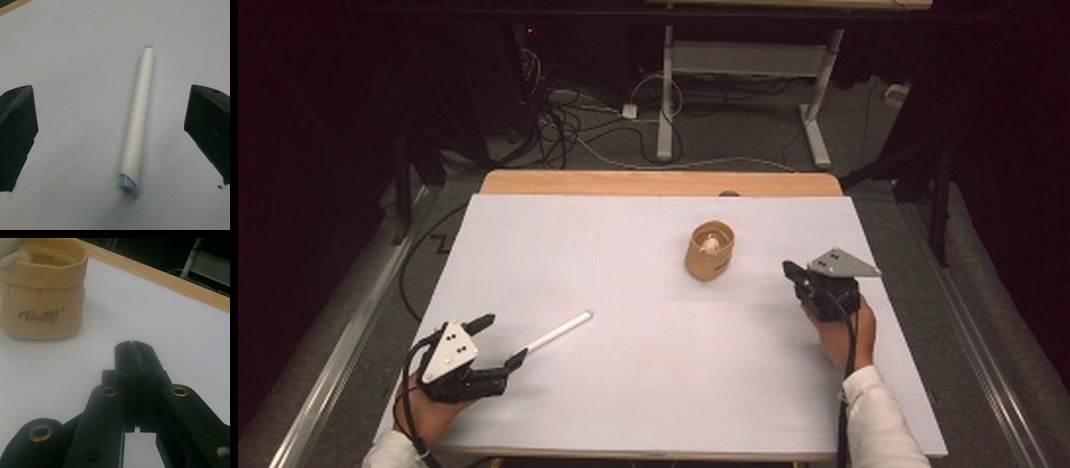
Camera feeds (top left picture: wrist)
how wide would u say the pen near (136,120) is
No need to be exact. Approx. 12 millimeters
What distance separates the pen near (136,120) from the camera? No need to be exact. Approx. 167 millimeters
